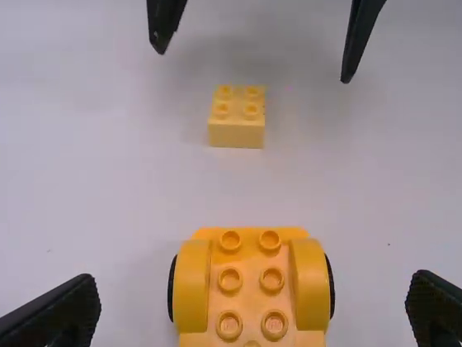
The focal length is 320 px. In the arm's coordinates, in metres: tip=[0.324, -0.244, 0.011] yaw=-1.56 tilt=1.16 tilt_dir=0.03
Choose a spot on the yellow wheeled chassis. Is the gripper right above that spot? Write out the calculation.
Yellow wheeled chassis: pixel (253, 327)
Spot straight below the gripper: (257, 317)
Error right in the image ≈ -0.001 m
Error up in the image ≈ -0.003 m
Image right, in the arm's axes = (cos(yaw), sin(yaw)) = (cos(-1.56), sin(-1.56)) = (0.011, -1.000)
Image up, in the arm's axes = (-sin(yaw), cos(yaw)) = (1.000, 0.011)
Move = error right × image right + error up × image up = -0.001 × (0.011, -1.000) + (-0.003) × (1.000, 0.011) = (-0.003, 0.001) m
Target = tip + move = (0.324, -0.244) + (-0.003, 0.001) = (0.321, -0.243) m
Length of the move = √((-0.003)² + 0.001²) = 0.003 m
Lined up (within 0.02 m)? 0.003 < 0.02, so yes
